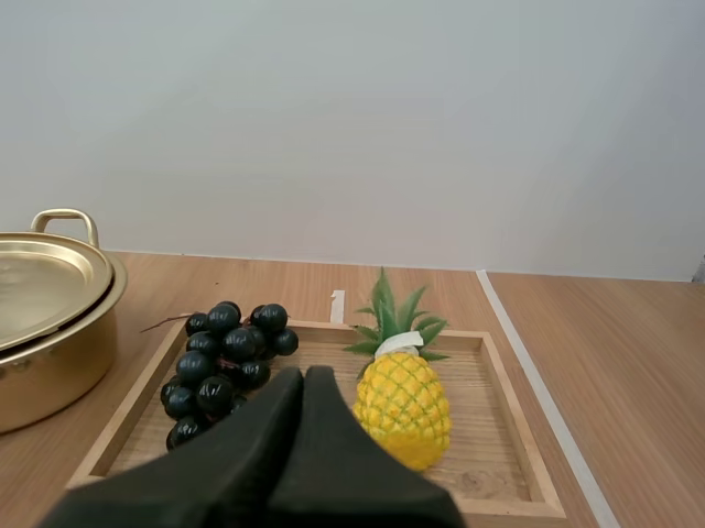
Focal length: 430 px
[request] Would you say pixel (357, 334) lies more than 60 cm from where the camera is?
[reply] No.
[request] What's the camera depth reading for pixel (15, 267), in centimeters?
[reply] 31.6
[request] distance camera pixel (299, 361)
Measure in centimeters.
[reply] 33.6
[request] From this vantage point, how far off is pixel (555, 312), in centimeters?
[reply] 43.3
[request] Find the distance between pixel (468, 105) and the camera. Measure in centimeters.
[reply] 42.1
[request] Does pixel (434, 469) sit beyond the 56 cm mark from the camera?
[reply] No.
